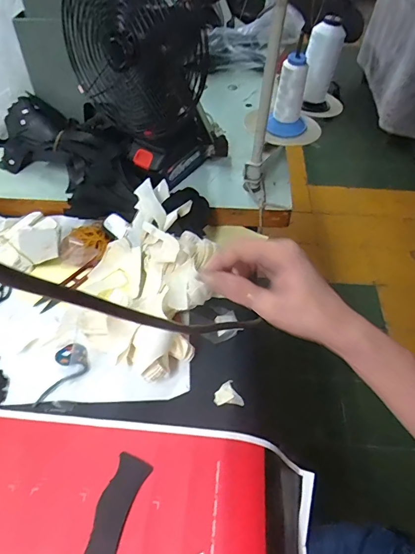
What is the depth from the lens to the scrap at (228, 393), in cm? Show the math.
Edge pixels: (213, 401), (243, 401)
Actual span across the view ≈ 3.4 cm
Span in pixels = 243 - 213 = 30 px
Focal length ≈ 390 px
Distance from the camera = focal length * actual span / span in pixels = 390 * 3.4 / 30 = 44.2 cm
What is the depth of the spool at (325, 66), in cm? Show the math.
Edge pixels: (327, 15), (322, 118)
Actual span across the view ≈ 18.6 cm
Span in pixels = sqrt((327 - 322)^2 + (118 - 15)^2) = 103 px
Distance from the camera = focal length * actual span / span in pixels = 390 * 18.6 / 103 = 70.4 cm
